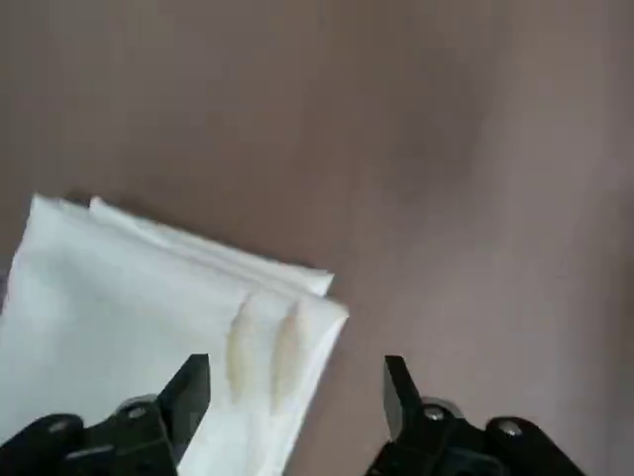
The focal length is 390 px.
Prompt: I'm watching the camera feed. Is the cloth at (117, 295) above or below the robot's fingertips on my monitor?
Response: Above.

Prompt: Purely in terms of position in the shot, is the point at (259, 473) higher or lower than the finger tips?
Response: Lower.

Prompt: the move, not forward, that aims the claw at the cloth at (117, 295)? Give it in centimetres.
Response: 12.5 cm to the left and 0.5 cm up.

